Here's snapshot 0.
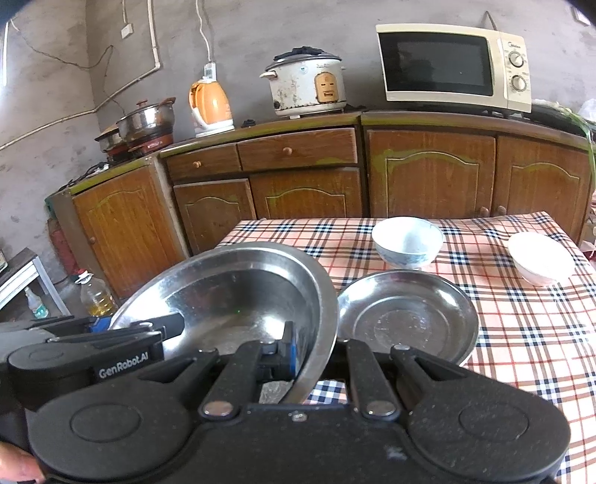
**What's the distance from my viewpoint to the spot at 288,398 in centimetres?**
8.7cm or so.

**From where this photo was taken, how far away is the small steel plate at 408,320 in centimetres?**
The camera is 37.4cm from the small steel plate at 408,320.

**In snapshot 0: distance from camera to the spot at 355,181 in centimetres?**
Looks like 78.8cm.

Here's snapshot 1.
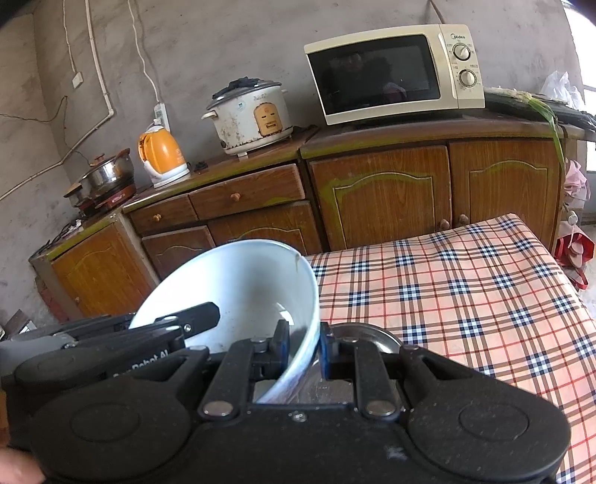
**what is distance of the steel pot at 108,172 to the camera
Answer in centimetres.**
I'd say 100.4cm.

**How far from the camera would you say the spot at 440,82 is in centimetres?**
Depth: 53.7cm.

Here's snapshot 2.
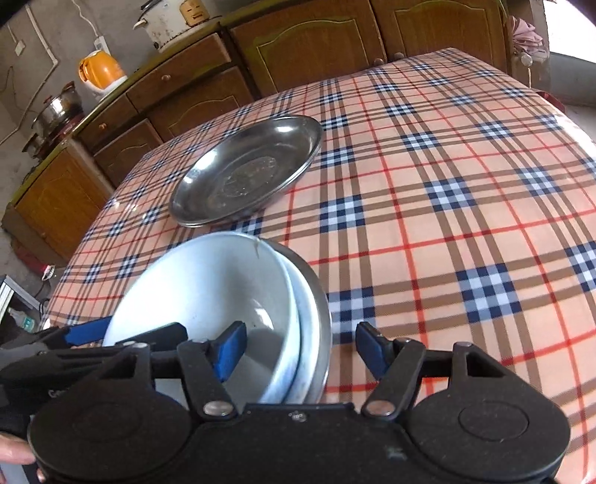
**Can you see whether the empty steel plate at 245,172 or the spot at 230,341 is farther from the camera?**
That would be the empty steel plate at 245,172.

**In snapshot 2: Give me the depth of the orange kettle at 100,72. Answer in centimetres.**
67.9cm or so.

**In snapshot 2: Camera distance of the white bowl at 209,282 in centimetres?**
It's 17.0cm away.

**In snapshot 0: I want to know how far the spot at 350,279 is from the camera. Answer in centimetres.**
It's 48.5cm away.

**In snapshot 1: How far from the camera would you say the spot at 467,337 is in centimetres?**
Roughly 37.8cm from the viewpoint.

